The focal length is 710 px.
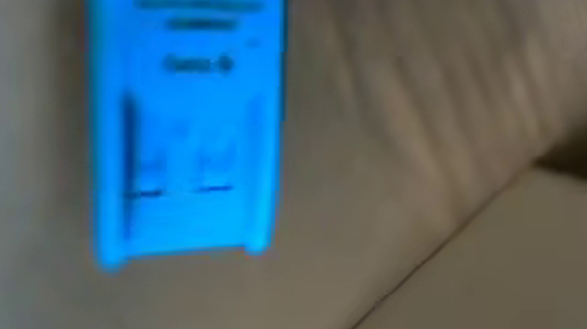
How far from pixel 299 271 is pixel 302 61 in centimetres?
7.5

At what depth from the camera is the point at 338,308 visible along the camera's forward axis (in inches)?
10.45

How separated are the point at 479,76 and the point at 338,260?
87 millimetres

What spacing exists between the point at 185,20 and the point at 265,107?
0.115ft

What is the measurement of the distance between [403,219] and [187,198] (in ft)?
0.300

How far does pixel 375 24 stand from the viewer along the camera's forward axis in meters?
0.244

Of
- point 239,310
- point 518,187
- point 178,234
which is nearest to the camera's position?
point 178,234

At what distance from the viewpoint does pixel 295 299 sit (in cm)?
25.6

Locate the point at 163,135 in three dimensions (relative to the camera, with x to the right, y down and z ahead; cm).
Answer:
(-3.7, -0.8, 20.1)

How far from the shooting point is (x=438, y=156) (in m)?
0.268

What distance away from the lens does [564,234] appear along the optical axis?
246 mm

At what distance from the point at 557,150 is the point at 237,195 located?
145 mm

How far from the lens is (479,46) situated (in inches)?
10.38

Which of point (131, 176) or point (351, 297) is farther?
point (351, 297)

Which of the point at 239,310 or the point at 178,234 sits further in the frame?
the point at 239,310

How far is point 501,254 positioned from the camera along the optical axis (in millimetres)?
256

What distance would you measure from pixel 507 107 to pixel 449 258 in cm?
6.3

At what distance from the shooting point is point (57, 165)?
21.0 centimetres

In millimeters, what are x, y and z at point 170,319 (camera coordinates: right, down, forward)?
(-42, 52, 237)

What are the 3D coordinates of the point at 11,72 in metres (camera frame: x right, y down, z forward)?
(-0.080, -0.026, 0.199)

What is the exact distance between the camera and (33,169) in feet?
0.680

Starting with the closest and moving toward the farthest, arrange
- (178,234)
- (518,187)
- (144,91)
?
(144,91), (178,234), (518,187)
